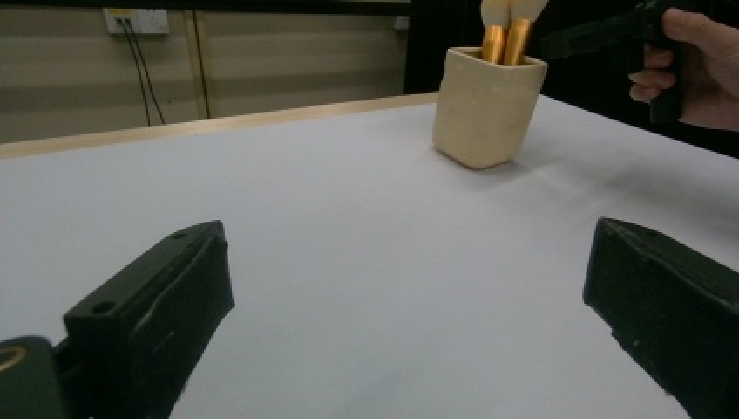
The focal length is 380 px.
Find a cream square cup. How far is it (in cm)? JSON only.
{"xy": [488, 91], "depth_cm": 35.7}
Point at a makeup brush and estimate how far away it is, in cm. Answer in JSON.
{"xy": [527, 18], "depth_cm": 36.6}
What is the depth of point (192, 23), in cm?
130.0
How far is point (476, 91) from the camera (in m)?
0.364
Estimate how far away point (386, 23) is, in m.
1.739
